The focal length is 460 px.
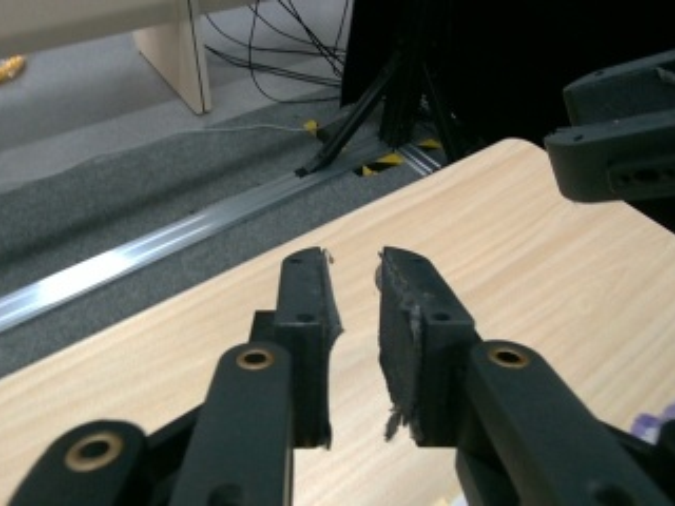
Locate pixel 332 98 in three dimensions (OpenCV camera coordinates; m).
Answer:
(-0.021, -0.565, 1.668)

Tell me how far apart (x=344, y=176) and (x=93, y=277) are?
0.753 metres

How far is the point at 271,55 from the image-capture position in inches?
72.12

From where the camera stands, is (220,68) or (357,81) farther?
(220,68)

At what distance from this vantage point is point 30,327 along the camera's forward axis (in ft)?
3.185

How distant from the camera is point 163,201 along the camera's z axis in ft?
4.144

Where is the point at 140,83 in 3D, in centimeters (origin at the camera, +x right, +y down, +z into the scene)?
(-71.8, -61.8, 162.7)

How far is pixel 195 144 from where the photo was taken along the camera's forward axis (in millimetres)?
1436

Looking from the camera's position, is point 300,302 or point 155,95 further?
point 155,95

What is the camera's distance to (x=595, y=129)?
14.4cm

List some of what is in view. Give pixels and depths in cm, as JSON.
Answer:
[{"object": "metal rail", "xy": [112, 270], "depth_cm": 108.3}, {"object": "light wood table", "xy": [184, 338], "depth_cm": 32.0}]

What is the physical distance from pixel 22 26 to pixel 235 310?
1170 millimetres

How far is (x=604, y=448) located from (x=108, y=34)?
1466 millimetres

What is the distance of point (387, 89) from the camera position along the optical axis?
52.28 inches

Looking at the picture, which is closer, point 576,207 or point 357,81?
point 576,207

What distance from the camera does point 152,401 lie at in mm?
290

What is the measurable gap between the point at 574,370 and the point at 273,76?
1.644 meters

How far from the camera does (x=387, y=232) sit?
0.406 m
